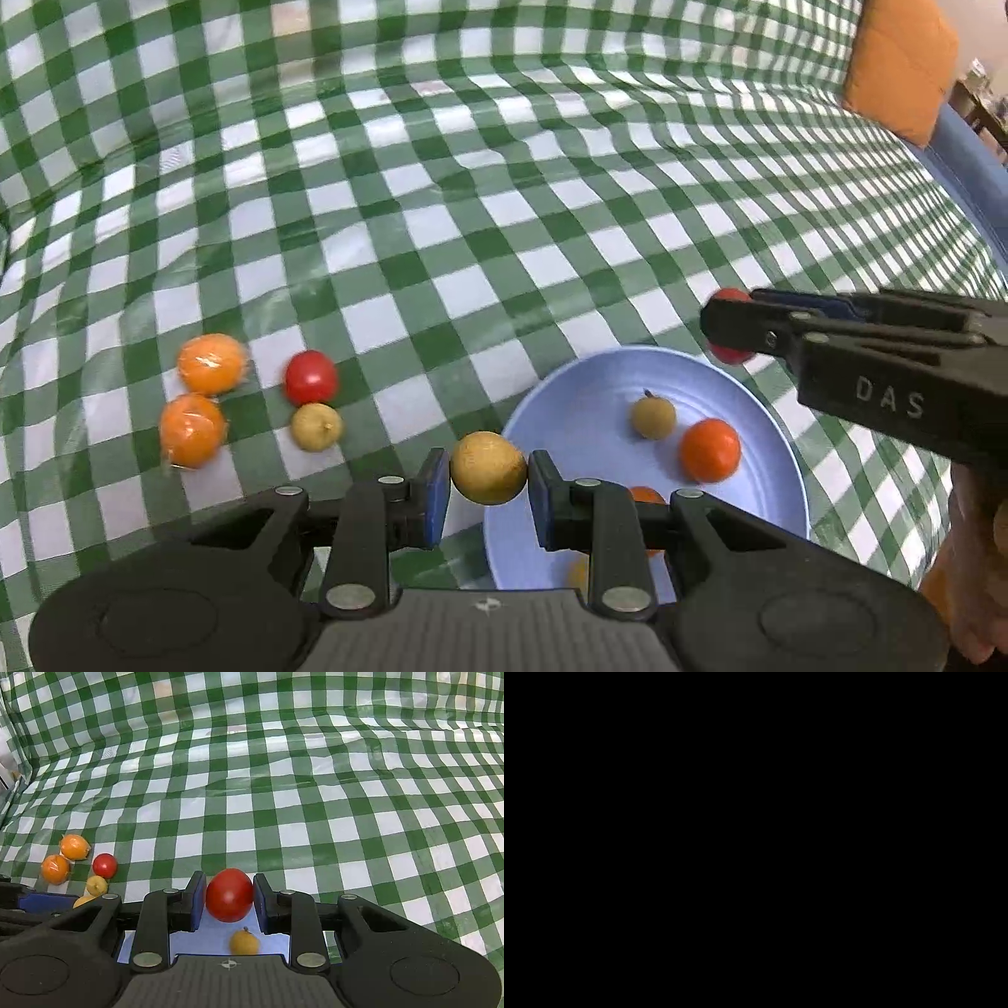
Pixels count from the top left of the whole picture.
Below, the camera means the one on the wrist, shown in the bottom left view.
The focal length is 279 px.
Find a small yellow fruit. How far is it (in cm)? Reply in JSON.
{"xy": [244, 942], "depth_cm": 22.1}
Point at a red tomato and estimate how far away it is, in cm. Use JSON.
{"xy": [229, 894], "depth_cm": 13.5}
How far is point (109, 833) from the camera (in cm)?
35.4
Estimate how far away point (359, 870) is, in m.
0.273
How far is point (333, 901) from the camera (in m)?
0.258
